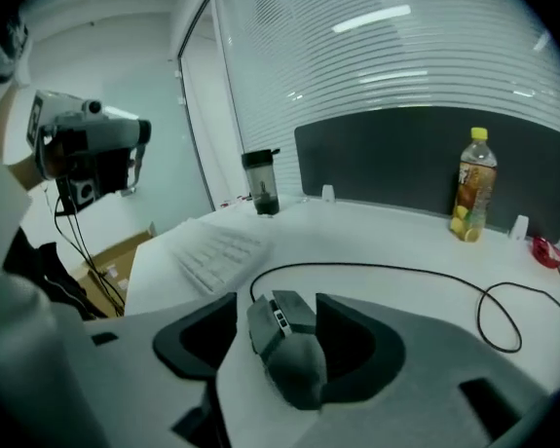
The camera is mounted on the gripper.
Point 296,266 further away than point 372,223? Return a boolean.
false

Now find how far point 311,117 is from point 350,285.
48.5 cm

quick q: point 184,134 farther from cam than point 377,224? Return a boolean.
true

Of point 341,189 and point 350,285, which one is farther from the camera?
point 341,189

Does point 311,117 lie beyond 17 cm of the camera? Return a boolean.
true

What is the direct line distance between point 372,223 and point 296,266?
20.7 cm

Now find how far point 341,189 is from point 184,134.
159.4 cm

